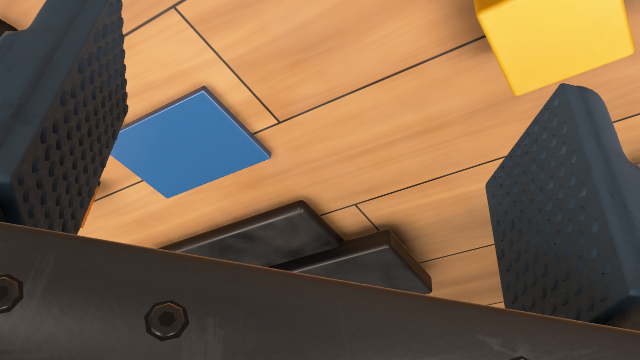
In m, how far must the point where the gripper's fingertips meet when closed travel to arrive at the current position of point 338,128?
0.38

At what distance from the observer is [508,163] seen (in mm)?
138

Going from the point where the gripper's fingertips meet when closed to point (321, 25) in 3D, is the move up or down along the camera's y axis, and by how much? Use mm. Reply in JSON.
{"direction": "up", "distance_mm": 99}

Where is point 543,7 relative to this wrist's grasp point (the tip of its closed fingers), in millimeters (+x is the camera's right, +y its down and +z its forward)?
(134, -86, 209)

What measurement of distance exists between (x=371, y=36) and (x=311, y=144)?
134mm

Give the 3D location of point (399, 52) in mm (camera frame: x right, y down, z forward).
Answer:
(63, -101, 439)

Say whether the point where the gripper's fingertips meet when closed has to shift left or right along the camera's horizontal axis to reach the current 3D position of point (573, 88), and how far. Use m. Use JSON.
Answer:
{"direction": "right", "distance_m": 0.053}

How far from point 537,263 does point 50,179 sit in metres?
0.10

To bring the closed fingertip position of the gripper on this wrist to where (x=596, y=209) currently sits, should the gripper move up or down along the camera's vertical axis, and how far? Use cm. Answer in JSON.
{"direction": "down", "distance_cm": 2.5}

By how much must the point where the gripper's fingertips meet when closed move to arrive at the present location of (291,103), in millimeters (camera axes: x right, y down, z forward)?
(-28, -48, 359)

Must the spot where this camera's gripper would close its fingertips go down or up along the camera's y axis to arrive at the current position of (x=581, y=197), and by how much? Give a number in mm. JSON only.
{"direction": "down", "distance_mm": 23}

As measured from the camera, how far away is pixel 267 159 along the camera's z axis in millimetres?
537

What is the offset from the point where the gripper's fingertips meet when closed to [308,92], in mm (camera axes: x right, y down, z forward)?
(-13, -56, 348)

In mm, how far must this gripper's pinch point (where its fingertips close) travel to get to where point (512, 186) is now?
48

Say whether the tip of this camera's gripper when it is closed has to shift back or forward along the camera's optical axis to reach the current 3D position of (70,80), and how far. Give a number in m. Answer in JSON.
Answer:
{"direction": "back", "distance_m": 0.037}

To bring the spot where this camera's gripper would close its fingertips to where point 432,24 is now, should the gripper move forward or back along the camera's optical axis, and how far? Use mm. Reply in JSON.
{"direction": "forward", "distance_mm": 288}

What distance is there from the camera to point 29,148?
81mm

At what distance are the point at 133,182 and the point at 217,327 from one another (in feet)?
1.84

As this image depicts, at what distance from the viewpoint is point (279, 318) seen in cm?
6.5

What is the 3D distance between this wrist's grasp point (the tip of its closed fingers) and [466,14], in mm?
316
